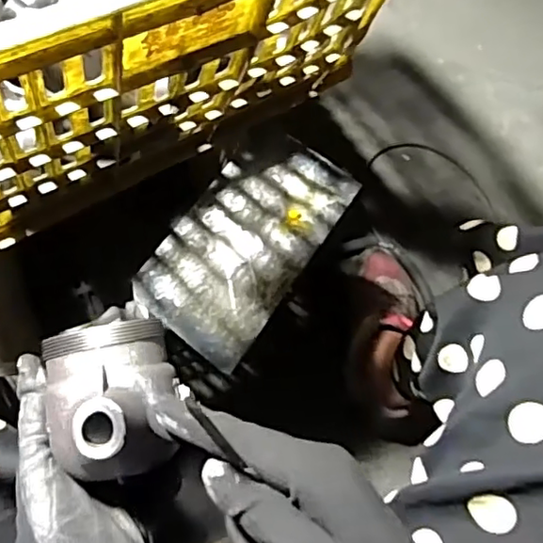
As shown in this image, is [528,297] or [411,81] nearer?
[528,297]

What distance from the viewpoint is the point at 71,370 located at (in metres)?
0.343

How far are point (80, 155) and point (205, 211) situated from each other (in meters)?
0.158

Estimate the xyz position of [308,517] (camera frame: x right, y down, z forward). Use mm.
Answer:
(11, 108, 309)

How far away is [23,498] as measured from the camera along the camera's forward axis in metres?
0.339

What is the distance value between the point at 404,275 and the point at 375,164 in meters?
0.190

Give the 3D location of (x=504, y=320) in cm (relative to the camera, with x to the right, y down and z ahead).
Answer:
(16.0, 2.6, 48.6)

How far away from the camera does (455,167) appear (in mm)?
984

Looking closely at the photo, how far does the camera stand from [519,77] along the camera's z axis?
3.563 ft

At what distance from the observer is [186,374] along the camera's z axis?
783mm

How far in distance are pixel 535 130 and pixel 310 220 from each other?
1.993 ft

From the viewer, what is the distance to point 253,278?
0.569 m

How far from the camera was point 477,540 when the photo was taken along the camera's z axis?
0.452 metres

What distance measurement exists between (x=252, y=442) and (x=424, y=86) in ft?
2.843

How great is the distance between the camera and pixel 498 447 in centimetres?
46.4

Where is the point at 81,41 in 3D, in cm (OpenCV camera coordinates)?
(-10.6, -12.9, 29.4)

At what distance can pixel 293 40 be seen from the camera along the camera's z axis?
1.494ft

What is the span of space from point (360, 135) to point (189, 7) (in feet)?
2.223

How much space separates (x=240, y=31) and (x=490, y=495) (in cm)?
34.1
